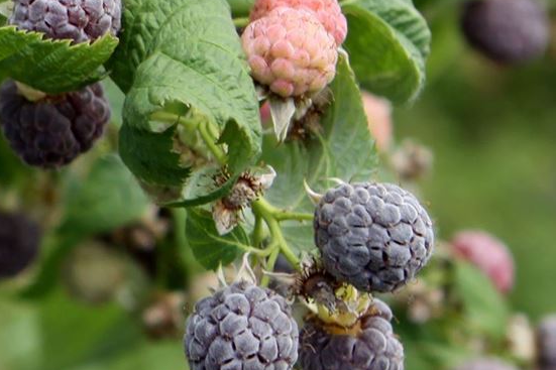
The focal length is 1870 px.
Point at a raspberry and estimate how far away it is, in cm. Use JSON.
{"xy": [241, 341], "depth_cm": 22.0}
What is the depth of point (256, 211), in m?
0.234
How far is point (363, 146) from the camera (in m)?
0.240
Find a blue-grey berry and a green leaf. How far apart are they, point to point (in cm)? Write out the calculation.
Blue-grey berry: at (372, 235), depth ≈ 21.8 cm
Green leaf: at (182, 73), depth ≈ 21.9 cm
Gap across the image ≈ 2.9 cm
Depth gap = 21.9 - 21.8 = 0.1 cm
Total distance = √(gap across the image² + depth gap²) = √(2.9² + 0.1²) = 2.9 cm
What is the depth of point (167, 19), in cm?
22.4
